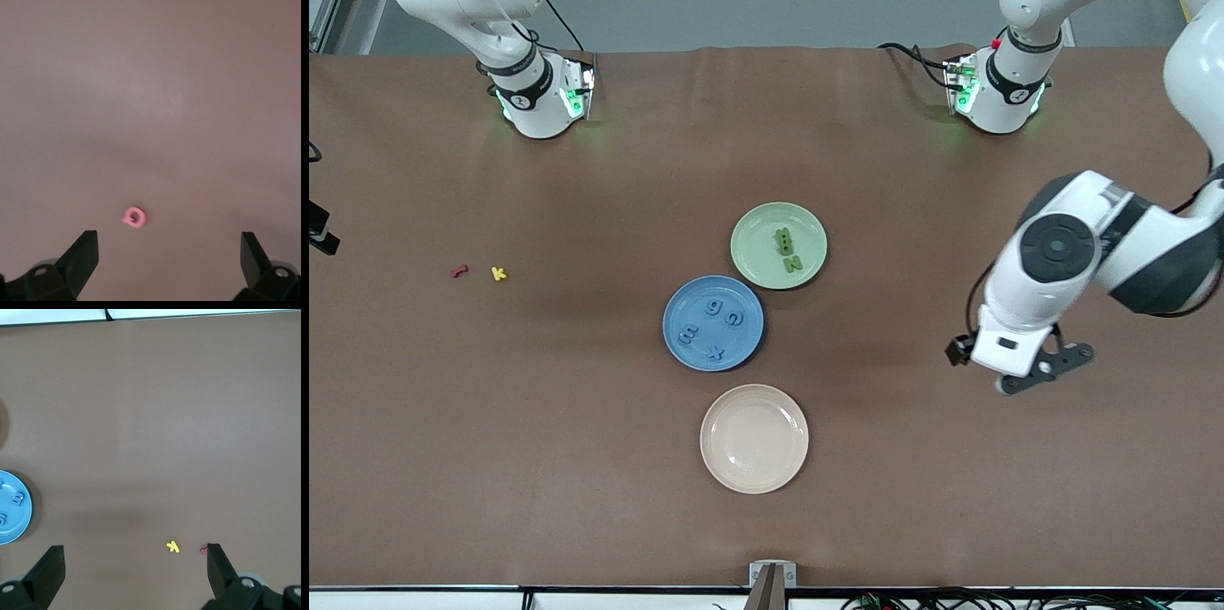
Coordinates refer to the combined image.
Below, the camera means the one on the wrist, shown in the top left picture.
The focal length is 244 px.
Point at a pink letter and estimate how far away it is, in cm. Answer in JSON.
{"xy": [133, 217], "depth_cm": 39.5}
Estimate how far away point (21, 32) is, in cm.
40.7
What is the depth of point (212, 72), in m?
0.360
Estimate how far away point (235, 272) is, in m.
0.376
